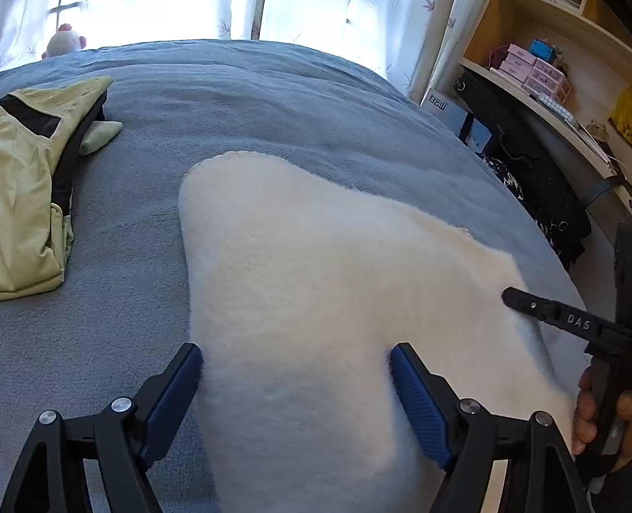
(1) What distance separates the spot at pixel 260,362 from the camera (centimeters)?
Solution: 10.3 cm
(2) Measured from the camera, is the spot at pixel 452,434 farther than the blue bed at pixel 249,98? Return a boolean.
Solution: false
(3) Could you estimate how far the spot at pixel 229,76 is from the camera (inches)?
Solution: 17.4 in
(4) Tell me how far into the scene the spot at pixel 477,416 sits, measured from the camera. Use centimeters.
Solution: 6.5 cm
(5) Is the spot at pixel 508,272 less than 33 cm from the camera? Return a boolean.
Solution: true
